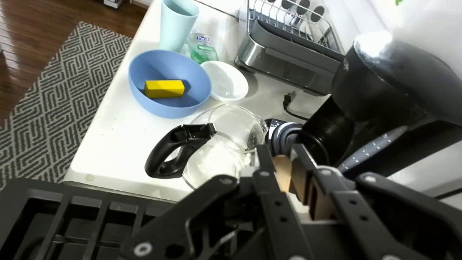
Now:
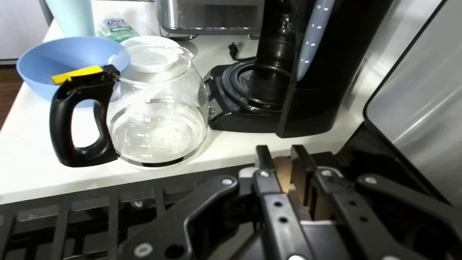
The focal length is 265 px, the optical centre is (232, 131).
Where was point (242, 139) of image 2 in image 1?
hidden
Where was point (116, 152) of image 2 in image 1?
[182, 173]
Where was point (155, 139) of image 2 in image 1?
[207, 168]
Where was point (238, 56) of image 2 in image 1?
[288, 107]
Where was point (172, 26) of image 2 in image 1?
[247, 63]
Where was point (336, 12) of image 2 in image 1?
[385, 151]
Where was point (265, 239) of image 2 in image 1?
on the gripper
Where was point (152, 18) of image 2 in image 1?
[230, 39]
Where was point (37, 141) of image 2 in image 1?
[123, 135]
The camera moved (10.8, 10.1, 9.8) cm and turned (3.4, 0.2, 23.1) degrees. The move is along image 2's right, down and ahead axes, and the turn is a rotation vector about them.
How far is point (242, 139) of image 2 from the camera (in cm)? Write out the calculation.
Same point in image 1: hidden, so can't triangulate
Depth ≈ 44.3 cm
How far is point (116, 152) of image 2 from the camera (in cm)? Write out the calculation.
Same point in image 1: (182, 173)
Lens distortion: small
With the camera's turn undone = (182, 173) rotated by (-3.4, -0.2, -23.1) degrees = (204, 206)
Shift in x = 204 - 116 = 88 px
Pixels from centre = 204 - 232 = -28 px
Depth = (focal length · move right - pixels from centre · move ahead) / shift = (265 · 10.8 - (-28) · 9.8) / 88 = (2862 - (-274.4)) / 88 = 3136.4 / 88 = 35.6 cm
